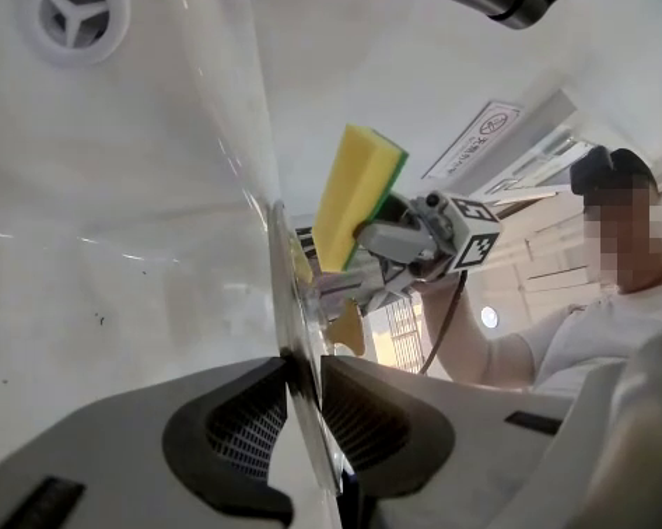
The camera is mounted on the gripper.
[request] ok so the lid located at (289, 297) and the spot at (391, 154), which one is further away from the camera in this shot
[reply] spot at (391, 154)
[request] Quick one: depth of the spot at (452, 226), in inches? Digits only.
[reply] 8.9
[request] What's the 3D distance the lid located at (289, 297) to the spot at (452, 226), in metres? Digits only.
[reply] 0.207
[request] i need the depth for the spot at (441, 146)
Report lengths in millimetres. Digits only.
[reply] 351
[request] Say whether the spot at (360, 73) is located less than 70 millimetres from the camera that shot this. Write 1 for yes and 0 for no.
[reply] 0
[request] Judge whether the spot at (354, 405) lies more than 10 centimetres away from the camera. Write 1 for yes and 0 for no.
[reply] 0
